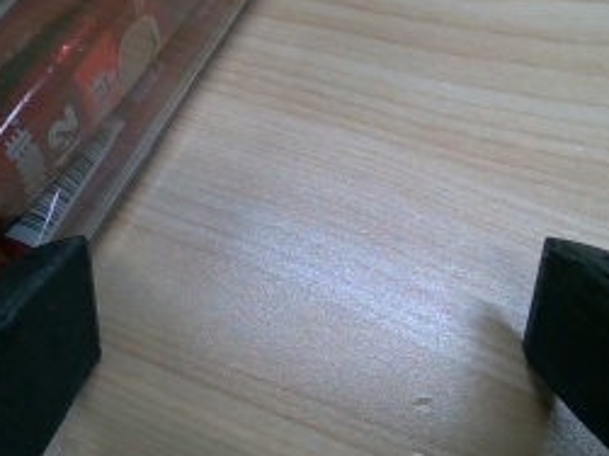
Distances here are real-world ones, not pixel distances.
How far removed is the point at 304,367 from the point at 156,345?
0.03m

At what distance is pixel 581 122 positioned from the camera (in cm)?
12.9

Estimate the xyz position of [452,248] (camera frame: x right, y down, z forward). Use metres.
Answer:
(0.030, 0.004, 0.112)

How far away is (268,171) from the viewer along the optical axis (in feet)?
0.39

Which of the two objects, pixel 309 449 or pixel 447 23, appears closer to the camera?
pixel 309 449

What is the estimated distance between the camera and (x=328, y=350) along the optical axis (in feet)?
0.33

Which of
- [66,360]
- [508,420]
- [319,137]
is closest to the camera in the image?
[66,360]

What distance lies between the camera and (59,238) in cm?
9.3

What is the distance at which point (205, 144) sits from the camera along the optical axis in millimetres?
121

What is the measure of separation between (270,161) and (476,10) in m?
0.07

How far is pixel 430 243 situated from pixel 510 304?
0.02m

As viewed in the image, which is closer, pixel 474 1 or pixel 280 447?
pixel 280 447

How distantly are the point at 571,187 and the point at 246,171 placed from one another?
0.235 feet

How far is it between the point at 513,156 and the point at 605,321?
0.186 feet

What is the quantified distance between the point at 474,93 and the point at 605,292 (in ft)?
0.23

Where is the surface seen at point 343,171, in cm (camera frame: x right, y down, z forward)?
(0.8, -1.3, 11.9)

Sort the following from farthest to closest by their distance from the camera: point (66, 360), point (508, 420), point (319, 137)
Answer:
point (319, 137), point (508, 420), point (66, 360)

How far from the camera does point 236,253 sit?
0.355 feet

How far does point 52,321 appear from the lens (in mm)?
71

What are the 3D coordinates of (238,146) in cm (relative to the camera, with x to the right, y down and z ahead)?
(-1.5, -1.9, 12.1)

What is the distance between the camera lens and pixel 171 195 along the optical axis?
0.11m

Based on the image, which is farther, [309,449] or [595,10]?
[595,10]

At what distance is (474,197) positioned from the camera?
0.12 metres
